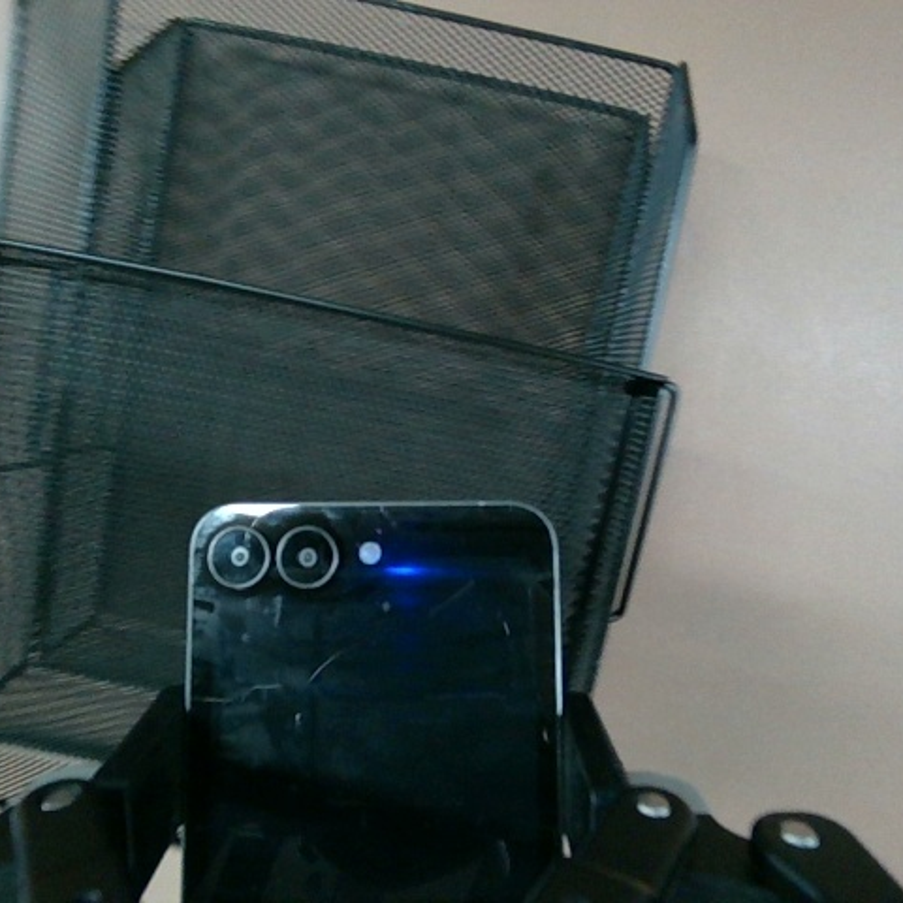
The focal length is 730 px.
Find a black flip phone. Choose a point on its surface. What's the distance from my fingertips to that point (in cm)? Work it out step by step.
Where the fingertips would meet: at (383, 719), depth ≈ 16.4 cm
Black flip phone: at (375, 676), depth ≈ 14.5 cm
Forward = object depth - fingertip depth = 14.5 - 16.4 = -1.9 cm
Right of the fingertips ≈ 0.0 cm
Down from the fingertips ≈ -1.6 cm
Total distance = √(forward² + right² + down²) = √((-1.9)² + 0.0² + (-1.6)²) = 2.5 cm
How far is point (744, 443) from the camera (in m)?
0.392
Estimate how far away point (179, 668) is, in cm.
38.9
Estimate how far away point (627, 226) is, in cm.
37.3
